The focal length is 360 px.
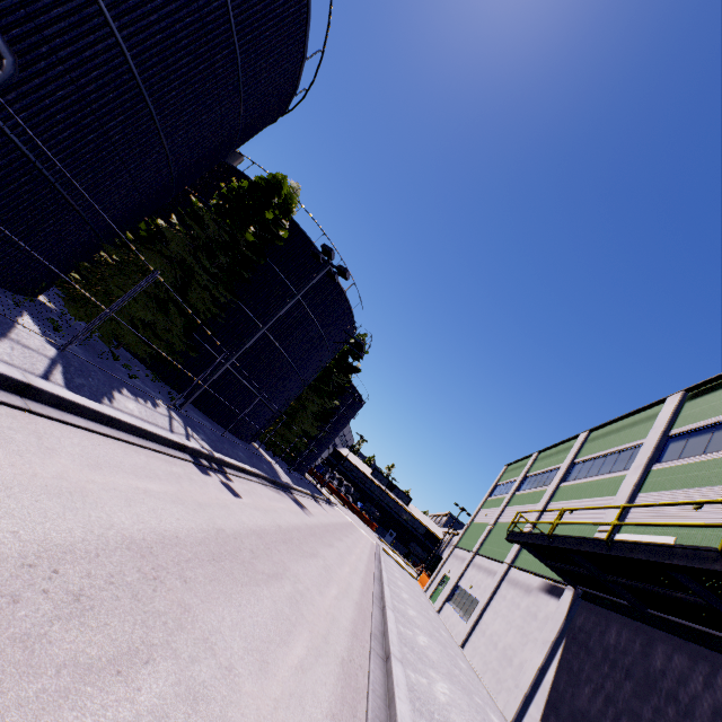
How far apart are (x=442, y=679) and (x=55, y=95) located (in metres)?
18.3

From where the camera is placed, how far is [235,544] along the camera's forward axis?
739 centimetres

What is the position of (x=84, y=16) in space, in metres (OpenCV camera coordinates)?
(-5.65, -7.03, 7.37)

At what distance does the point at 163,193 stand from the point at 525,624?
74.1 feet

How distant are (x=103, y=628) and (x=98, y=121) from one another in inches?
422

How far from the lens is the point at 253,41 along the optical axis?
1058 cm

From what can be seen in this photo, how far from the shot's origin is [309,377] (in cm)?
2731

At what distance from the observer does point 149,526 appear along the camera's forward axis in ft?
17.5

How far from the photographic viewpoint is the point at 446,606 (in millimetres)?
26266

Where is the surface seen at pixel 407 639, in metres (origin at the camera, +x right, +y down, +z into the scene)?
(1.72, 10.24, 13.29)

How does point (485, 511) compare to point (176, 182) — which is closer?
point (176, 182)

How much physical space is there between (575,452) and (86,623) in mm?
25864

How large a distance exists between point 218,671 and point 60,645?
1.73 metres

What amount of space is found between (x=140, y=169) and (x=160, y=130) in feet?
4.37

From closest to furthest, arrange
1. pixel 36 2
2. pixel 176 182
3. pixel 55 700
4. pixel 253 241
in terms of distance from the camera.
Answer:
pixel 55 700, pixel 36 2, pixel 176 182, pixel 253 241

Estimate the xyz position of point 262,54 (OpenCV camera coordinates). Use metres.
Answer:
(-3.06, -9.51, 11.20)

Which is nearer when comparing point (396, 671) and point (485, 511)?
point (396, 671)

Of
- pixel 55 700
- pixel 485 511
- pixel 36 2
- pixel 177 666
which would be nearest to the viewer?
pixel 55 700

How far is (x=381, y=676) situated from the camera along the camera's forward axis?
712 cm

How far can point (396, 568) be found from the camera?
37906 mm

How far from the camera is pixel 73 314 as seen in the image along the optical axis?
11.8m

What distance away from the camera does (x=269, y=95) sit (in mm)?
13039

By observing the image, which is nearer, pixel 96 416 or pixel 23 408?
pixel 23 408
